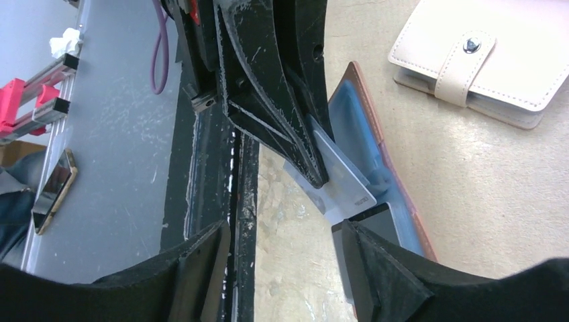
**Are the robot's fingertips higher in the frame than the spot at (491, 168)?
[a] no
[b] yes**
a

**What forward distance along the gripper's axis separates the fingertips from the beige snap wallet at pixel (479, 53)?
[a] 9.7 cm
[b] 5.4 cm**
a

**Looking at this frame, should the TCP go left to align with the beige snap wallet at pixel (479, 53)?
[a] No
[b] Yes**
a

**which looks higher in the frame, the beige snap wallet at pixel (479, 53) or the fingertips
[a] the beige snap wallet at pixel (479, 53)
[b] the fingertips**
a

